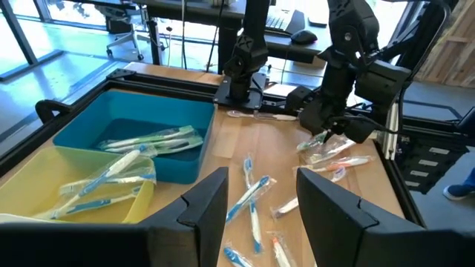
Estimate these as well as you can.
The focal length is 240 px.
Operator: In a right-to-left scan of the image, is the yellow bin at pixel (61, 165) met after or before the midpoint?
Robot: after
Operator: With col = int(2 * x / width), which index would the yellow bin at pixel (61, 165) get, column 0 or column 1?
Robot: column 0
